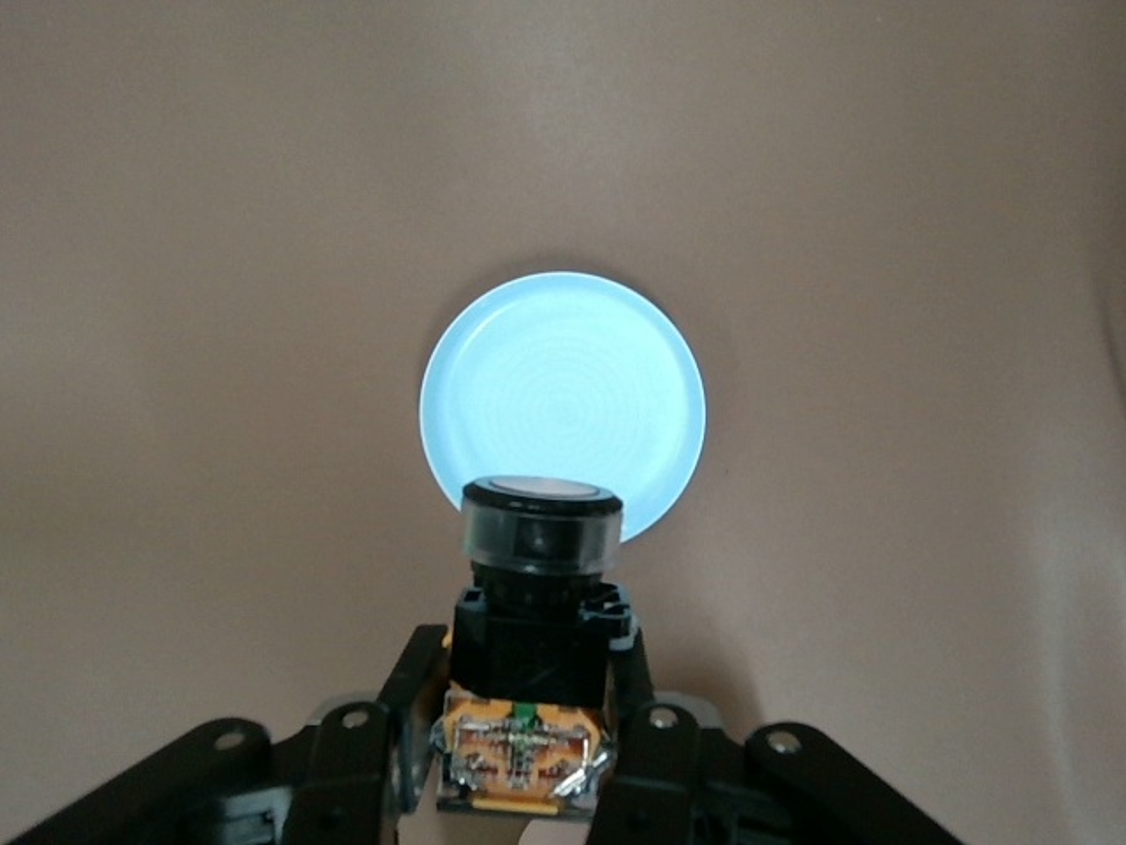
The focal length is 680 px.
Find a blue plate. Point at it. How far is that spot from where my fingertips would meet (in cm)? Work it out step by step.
Where the fingertips would meet: at (525, 688), depth ≈ 16.4 cm
Blue plate: at (560, 377), depth ≈ 45.1 cm
Forward = object depth - fingertip depth = 45.1 - 16.4 = 28.7 cm
Right of the fingertips ≈ 0.5 cm
Down from the fingertips ≈ -9.7 cm
Distance = sqrt(forward^2 + right^2 + down^2) = sqrt(28.7^2 + 0.5^2 + (-9.7)^2) = 30.3 cm
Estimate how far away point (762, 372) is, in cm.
45.2
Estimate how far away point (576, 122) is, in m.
0.426
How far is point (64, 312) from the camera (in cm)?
45.7
